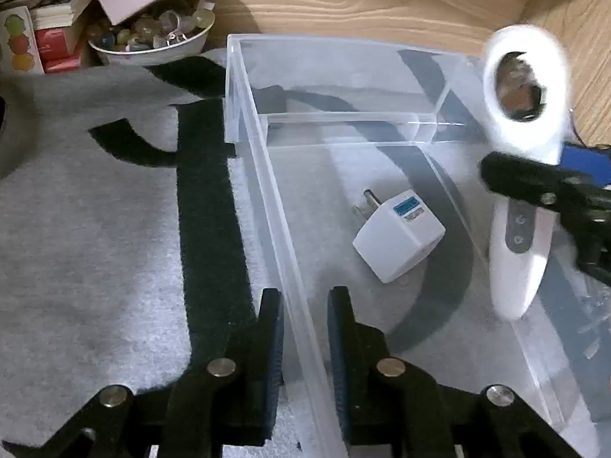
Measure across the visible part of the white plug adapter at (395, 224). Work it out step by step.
True size ~ 4.2 cm
Endpoints: (359, 253), (423, 202)
Apparent size = sqrt((423 - 359)**2 + (253 - 202)**2) = 82 px
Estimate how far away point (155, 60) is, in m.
0.226
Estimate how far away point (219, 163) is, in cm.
21.4
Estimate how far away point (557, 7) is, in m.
0.319
